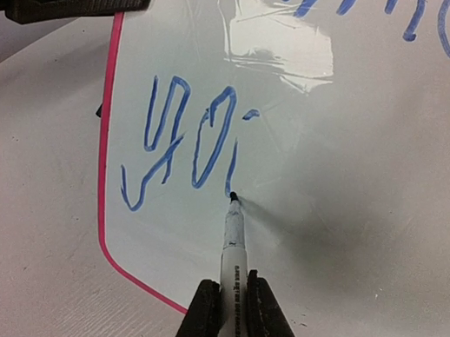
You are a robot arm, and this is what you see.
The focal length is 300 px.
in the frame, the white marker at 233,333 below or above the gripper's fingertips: below
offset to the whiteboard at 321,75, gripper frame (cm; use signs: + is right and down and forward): (3, -6, 5)
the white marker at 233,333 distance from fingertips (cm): 2
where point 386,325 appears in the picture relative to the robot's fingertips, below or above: below
